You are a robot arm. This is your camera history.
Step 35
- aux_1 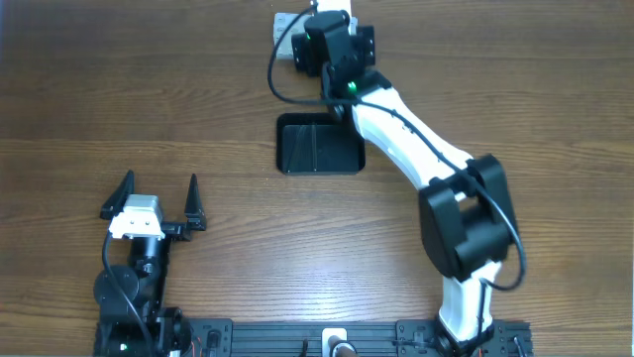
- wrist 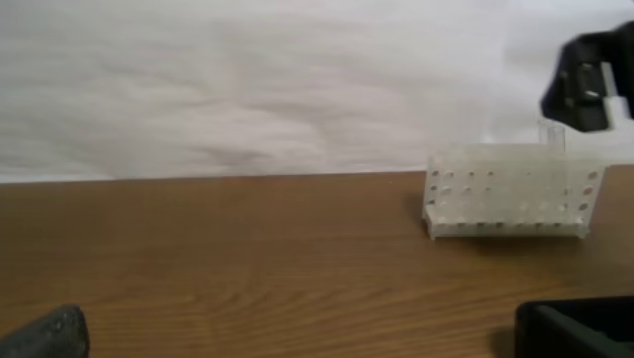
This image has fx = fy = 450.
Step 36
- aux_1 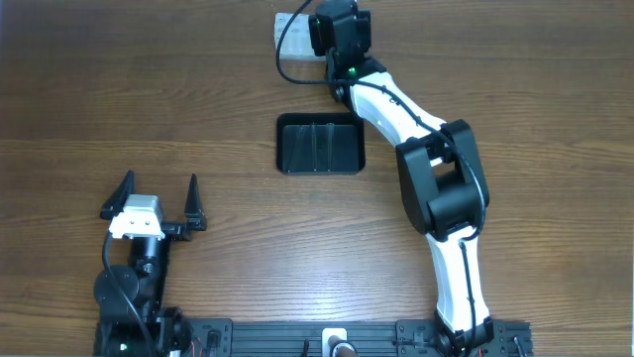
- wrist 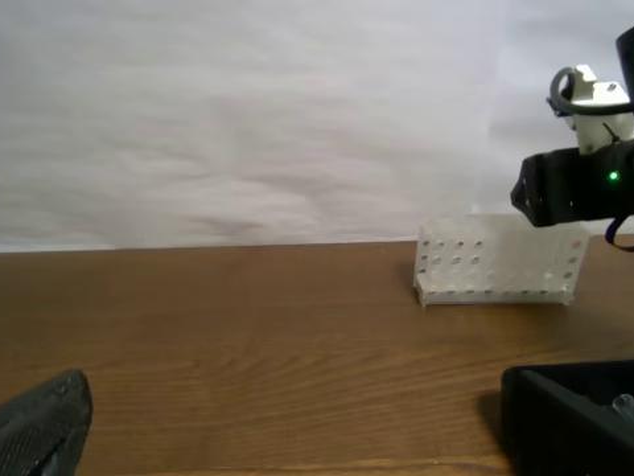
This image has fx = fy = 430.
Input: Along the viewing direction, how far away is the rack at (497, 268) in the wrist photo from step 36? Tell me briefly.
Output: About 19.5 inches from the camera.
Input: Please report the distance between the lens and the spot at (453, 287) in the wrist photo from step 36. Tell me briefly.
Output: That's 19.9 inches.
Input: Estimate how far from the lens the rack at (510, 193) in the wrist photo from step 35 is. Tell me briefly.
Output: Roughly 19.3 inches from the viewpoint.
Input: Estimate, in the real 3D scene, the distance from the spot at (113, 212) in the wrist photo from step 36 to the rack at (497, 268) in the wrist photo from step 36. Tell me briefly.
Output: Just about 20.9 inches.
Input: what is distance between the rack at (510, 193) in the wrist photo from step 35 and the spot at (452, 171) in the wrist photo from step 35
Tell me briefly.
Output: Roughly 2.8 inches.
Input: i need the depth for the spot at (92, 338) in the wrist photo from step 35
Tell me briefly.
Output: Around 14.8 inches.
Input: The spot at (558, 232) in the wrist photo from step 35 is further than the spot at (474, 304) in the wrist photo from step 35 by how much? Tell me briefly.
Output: 3.8 inches, approximately.
